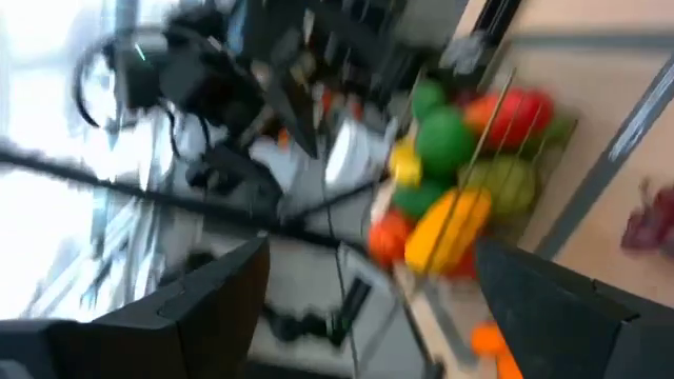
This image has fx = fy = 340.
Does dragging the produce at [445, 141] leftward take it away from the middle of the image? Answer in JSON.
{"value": "no"}
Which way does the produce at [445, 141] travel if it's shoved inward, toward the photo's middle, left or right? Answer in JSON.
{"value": "left"}
